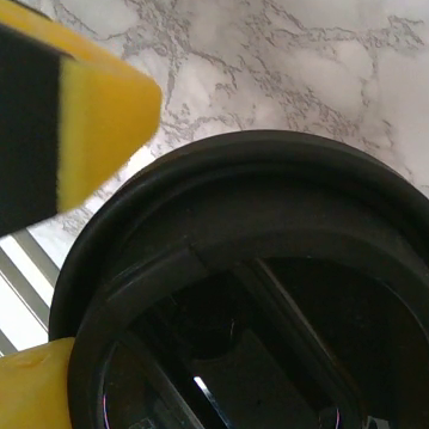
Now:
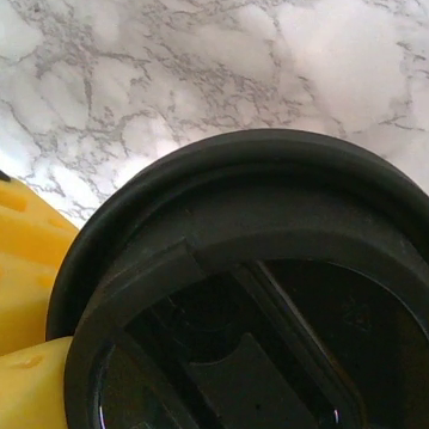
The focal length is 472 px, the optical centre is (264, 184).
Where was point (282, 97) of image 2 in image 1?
[362, 136]
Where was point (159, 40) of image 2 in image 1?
[255, 52]
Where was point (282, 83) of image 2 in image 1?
[365, 122]
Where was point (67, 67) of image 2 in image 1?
[155, 56]
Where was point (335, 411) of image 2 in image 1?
moved
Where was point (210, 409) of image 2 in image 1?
moved
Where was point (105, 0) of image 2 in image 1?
[211, 0]
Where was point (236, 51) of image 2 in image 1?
[328, 82]
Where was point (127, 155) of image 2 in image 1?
hidden
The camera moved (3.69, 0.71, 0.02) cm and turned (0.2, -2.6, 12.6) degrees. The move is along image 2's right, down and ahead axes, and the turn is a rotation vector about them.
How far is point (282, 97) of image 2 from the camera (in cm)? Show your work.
Same point in image 1: (362, 136)
Lens distortion: small
Corrected for the turn = (362, 136) rotated by (-0.2, 2.6, -12.6) degrees = (372, 114)
Parallax in x = 372 − 282 = 90 px
Pixels from centre = 372 − 264 = 108 px
Depth = (focal length × move right − pixels from centre × move ahead) ÷ parallax = (472 × 3.69 − 108 × 0.02) ÷ 90 = (1741.68 − 2.16) ÷ 90 = 1739.52 ÷ 90 = 19.3 cm
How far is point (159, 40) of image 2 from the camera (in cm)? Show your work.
Same point in image 1: (255, 52)
Lens distortion: small
Corrected for the turn = (255, 52) rotated by (-0.2, 2.6, -12.6) degrees = (248, 57)
Parallax in x = 248 − 159 = 89 px
Pixels from centre = 248 − 264 = -16 px
Depth = (focal length × move right − pixels from centre × move ahead) ÷ parallax = (472 × 3.69 − (-16) × 0.02) ÷ 89 = (1741.68 − (-0.32)) ÷ 89 = 1742 ÷ 89 = 19.6 cm
